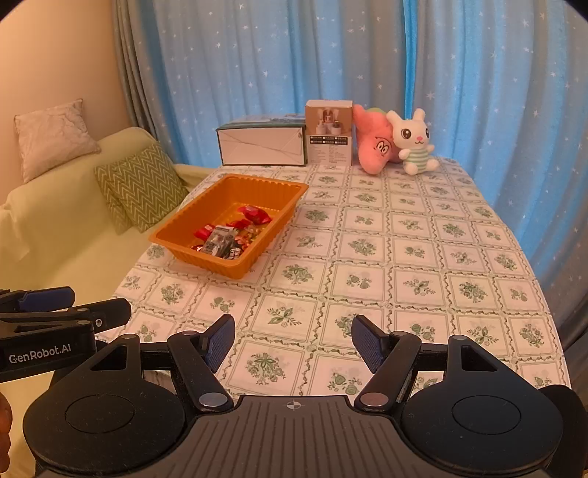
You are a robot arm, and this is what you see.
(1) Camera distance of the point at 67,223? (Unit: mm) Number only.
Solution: 993
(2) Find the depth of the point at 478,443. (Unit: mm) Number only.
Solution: 35
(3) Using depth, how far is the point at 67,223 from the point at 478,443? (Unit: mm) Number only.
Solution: 1495
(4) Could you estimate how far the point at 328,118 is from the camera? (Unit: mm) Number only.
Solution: 692
